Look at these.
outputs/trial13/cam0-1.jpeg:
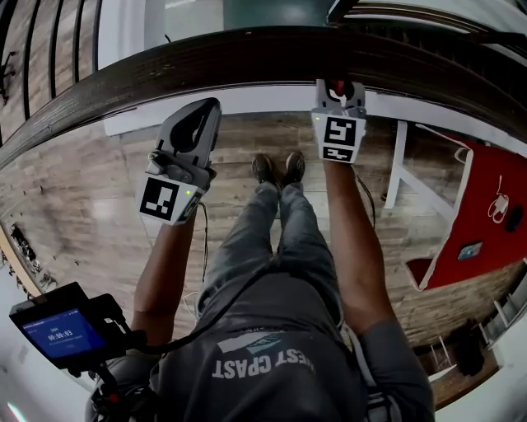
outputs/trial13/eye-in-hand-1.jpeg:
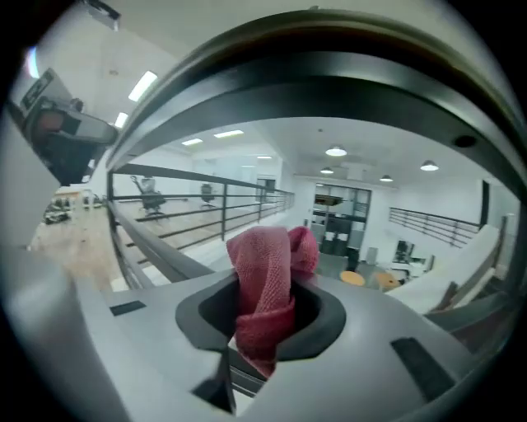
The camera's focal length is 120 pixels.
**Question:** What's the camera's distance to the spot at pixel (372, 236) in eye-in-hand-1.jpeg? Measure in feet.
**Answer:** 20.6

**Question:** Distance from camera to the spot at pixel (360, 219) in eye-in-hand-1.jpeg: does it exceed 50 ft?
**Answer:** No

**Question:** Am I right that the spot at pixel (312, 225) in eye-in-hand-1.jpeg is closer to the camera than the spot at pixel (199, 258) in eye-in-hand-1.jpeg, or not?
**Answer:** No

